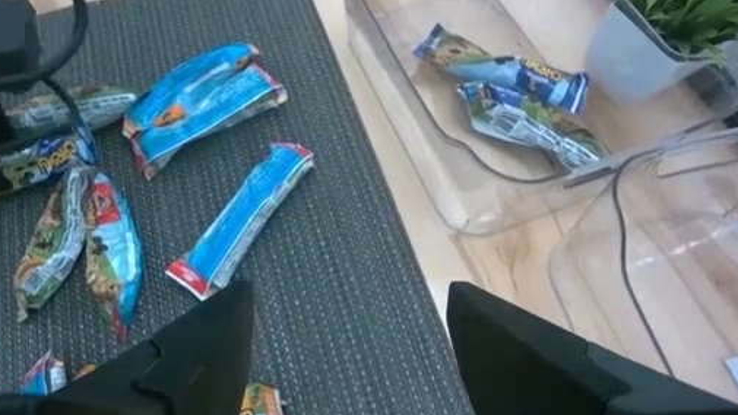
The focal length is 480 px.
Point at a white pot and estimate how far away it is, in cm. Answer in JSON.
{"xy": [632, 67], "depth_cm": 35.1}
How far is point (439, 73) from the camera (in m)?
0.399
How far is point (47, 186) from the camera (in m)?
0.379
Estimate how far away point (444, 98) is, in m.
0.399
